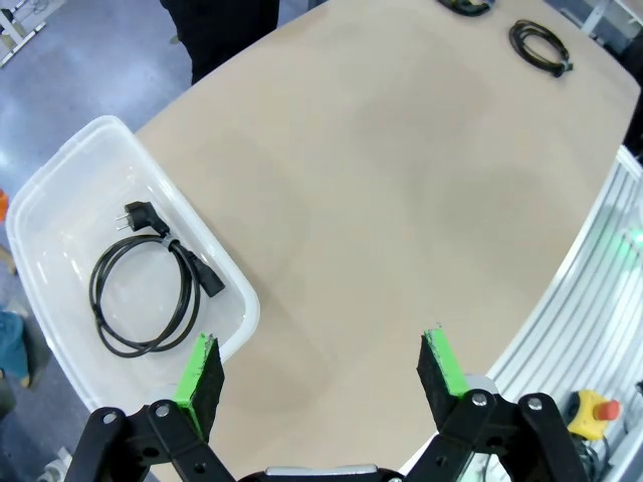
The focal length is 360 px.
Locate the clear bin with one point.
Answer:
[80,192]

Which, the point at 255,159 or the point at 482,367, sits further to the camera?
the point at 255,159

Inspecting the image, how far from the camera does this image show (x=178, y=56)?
1650 mm

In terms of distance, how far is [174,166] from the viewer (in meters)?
0.482

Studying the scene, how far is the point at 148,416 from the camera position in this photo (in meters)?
0.091

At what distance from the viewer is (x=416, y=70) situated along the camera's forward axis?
1.748 ft

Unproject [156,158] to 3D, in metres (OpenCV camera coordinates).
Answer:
(-0.241, -0.132, 0.487)

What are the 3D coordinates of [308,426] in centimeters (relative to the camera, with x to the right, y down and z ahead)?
(-1.4, 20.8, 39.1)

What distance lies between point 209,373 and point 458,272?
1.265 feet

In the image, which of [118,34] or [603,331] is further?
[118,34]

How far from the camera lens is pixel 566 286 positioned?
1.915 feet

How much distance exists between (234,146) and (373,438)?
0.423 metres

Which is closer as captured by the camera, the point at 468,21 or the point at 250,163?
the point at 250,163

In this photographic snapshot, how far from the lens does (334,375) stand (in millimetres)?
408

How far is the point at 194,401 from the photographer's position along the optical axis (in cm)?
10.4

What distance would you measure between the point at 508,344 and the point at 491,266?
0.348 ft

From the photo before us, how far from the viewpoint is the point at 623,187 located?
25.38 inches

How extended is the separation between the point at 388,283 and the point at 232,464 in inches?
11.54
